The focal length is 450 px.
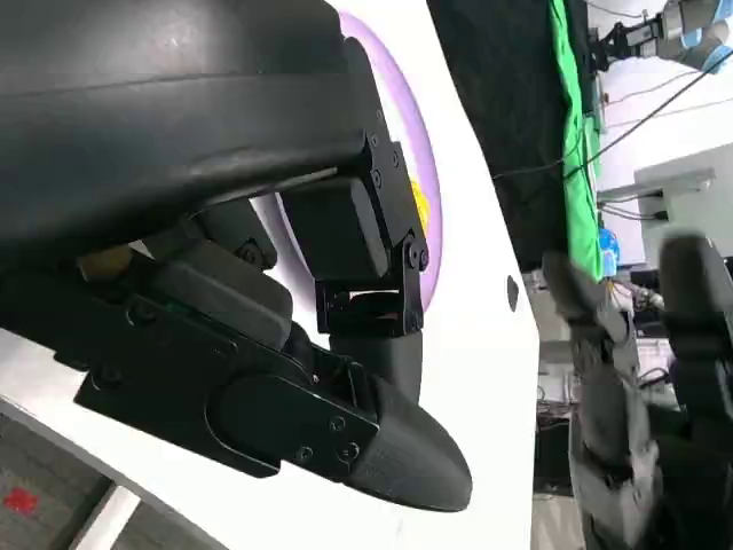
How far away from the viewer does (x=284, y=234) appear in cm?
23.8

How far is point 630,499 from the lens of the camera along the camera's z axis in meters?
0.14

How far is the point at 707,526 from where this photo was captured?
145 millimetres
